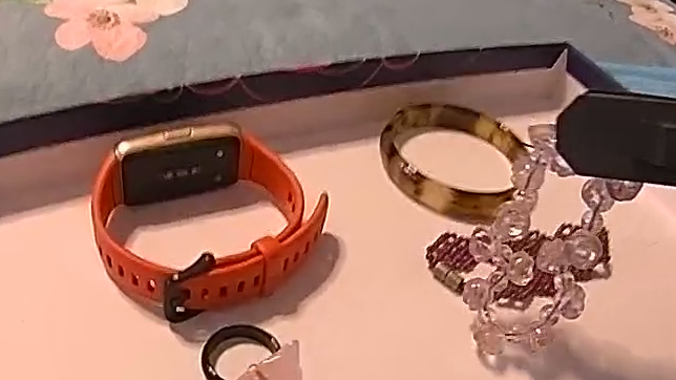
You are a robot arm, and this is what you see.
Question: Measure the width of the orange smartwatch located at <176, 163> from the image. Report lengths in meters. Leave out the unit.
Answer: 0.067

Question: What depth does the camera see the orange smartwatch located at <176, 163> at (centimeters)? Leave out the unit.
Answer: 20.7

